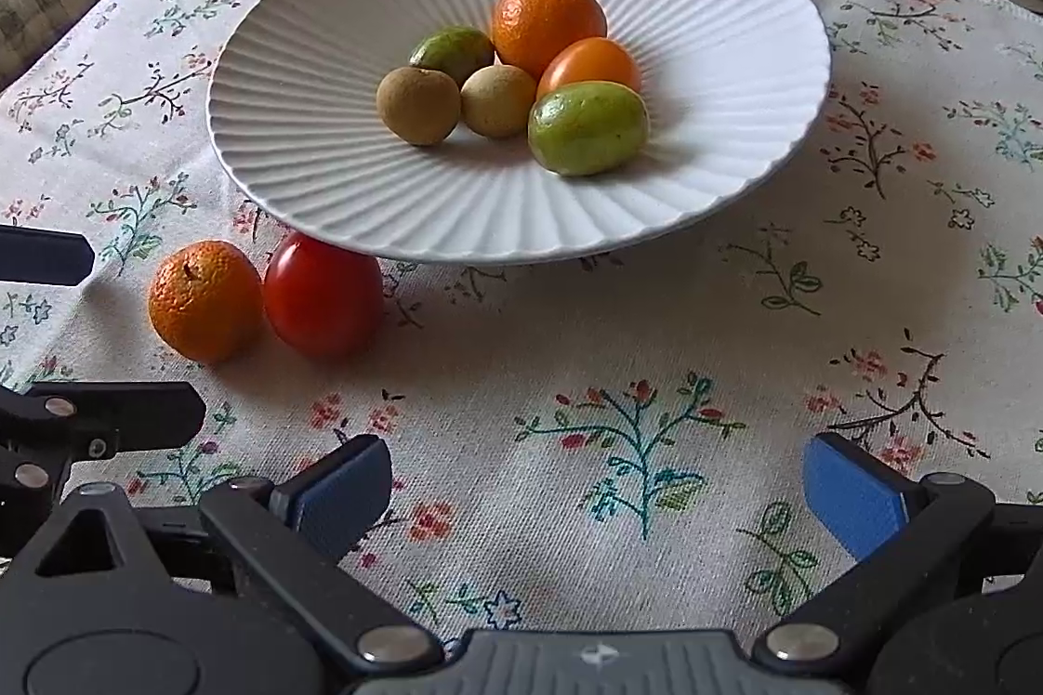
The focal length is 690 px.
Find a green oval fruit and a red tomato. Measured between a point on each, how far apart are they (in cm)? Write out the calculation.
Green oval fruit: pixel (589, 128), depth ≈ 18.5 cm
Red tomato: pixel (321, 292), depth ≈ 17.1 cm
Offset in the image plane ≈ 8.3 cm
Depth offset = 18.5 − 17.1 = 1.4 cm
Straight-line distance = √(offset in the image plane² + depth offset²) = √(8.3² + 1.4²) = 8.4 cm
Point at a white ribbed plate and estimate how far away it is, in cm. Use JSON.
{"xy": [723, 32], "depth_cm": 23.5}
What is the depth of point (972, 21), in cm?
30.6
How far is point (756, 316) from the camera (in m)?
0.195
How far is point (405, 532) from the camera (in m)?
0.159
